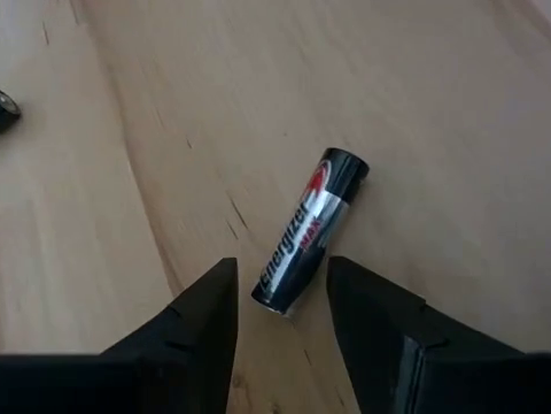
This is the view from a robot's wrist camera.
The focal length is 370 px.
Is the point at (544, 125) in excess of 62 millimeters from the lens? yep
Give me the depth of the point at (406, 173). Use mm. 115 millimeters
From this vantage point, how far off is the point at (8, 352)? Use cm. 13.0 centimeters
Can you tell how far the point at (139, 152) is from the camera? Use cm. 13.6 centimeters
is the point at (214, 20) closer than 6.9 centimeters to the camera nope
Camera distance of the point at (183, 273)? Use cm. 12.3 centimeters
